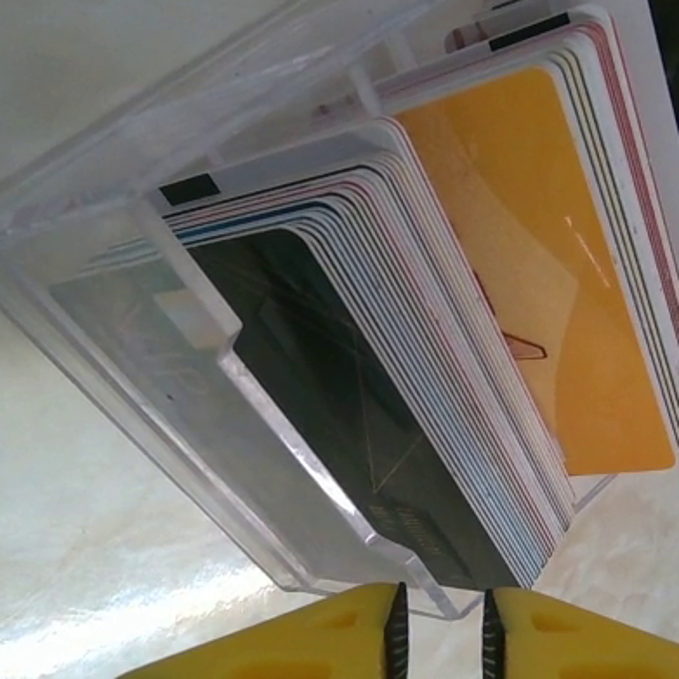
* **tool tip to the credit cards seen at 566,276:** 6 cm
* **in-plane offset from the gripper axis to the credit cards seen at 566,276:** right 2 cm, up 4 cm
